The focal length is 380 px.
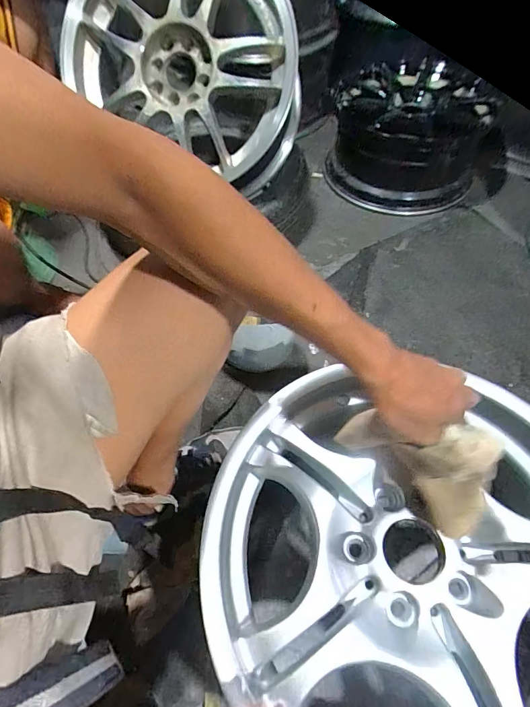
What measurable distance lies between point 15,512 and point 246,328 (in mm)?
443

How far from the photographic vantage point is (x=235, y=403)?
74.8 centimetres

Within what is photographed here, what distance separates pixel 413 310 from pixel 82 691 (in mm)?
827

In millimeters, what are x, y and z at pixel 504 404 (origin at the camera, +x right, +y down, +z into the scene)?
(307, 65, 489)

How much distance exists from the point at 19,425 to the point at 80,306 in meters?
0.117

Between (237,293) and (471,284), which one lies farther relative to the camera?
(471,284)

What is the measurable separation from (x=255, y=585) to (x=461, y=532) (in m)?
0.317

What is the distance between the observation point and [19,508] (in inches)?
11.65

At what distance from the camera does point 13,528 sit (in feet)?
0.959

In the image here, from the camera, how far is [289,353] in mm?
768

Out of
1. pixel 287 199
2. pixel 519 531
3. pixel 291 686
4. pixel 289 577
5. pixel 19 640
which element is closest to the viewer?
pixel 19 640

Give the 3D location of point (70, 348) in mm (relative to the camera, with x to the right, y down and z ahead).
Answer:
(-169, -4, 333)

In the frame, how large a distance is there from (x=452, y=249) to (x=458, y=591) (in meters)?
0.792

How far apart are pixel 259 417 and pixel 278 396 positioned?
0.120 ft

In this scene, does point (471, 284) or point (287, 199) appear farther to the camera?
point (287, 199)

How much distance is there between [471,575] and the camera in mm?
416

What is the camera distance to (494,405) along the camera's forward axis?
46.5cm

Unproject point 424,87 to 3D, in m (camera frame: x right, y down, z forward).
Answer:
(0.425, -0.706, 1.017)

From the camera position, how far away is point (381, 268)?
94.4 cm

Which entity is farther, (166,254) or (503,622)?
(503,622)

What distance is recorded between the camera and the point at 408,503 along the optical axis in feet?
1.462

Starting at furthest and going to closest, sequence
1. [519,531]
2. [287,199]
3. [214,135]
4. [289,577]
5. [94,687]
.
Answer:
1. [287,199]
2. [214,135]
3. [289,577]
4. [519,531]
5. [94,687]

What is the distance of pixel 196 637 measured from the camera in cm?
53.9
